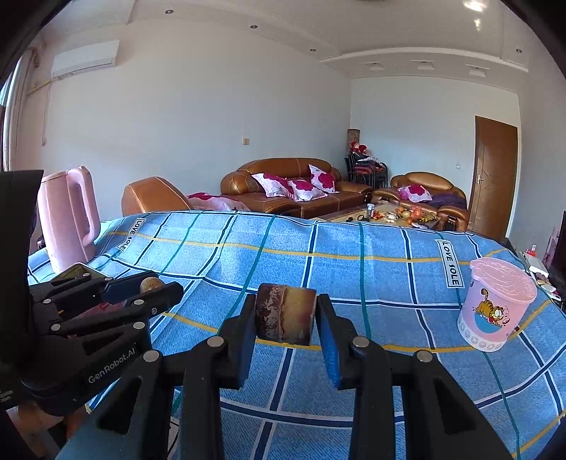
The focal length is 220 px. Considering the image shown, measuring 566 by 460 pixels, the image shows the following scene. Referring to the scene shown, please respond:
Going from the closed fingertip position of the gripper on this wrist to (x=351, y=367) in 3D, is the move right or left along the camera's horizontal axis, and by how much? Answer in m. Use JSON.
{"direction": "right", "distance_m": 0.021}

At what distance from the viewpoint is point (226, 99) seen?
2174 millimetres

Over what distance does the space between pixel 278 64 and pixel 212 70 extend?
3.666 feet

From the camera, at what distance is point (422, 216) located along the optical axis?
165.5cm

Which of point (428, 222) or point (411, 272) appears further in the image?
point (428, 222)

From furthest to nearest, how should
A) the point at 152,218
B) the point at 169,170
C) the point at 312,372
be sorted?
the point at 169,170 > the point at 152,218 > the point at 312,372

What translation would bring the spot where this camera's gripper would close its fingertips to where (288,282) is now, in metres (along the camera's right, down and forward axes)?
(0.002, 0.017, 0.166)

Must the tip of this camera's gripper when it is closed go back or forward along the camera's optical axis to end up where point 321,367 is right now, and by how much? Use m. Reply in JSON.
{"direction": "forward", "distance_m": 0.042}

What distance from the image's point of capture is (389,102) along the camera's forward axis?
3178 millimetres

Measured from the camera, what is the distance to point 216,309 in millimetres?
247

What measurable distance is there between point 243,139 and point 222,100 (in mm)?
613

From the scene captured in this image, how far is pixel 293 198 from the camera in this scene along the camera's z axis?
2.331m

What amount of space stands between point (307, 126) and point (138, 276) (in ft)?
11.893

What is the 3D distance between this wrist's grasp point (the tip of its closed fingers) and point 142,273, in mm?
127

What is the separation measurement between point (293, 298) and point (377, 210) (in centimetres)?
190.9

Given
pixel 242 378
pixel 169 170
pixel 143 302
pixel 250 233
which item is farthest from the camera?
pixel 169 170

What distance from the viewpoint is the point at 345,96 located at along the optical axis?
140.57 inches

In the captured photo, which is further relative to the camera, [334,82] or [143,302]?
[334,82]

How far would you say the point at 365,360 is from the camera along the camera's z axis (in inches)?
2.49

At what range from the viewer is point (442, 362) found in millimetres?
155

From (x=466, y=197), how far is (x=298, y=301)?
378.5 cm

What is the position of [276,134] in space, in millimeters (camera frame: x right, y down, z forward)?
(-130, -1560, 2845)

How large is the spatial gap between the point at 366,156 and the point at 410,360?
13.242 feet

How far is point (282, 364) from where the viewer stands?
17.8 cm

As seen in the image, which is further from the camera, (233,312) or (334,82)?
(334,82)

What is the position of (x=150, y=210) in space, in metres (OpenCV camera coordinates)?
(-0.723, -0.176, 0.990)

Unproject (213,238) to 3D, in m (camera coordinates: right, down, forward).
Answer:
(-0.127, -0.010, 0.370)
